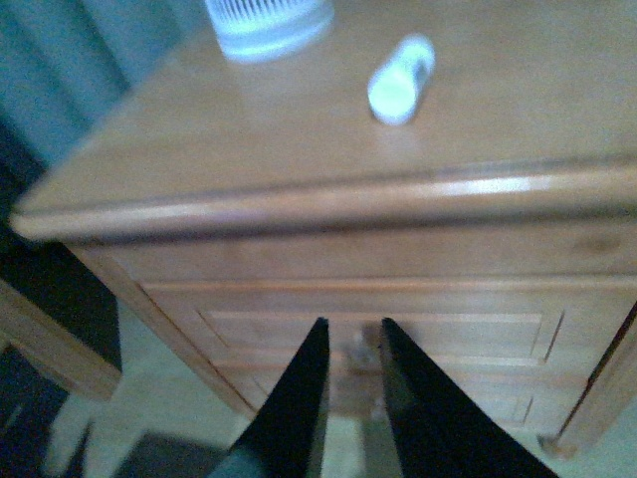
Between point (357, 126) and the drawer at (468, 334), the one more in the foreground is point (357, 126).
The real-world distance between point (610, 91) and the drawer at (468, 334) is approximately 17.9 cm.
Given point (610, 91) and point (127, 160), the farther one from the lens is point (127, 160).
Point (604, 191) appears at a camera distance of 16.7 cm.
Of the two, point (581, 402) and point (309, 142), the one nearest the camera is point (309, 142).
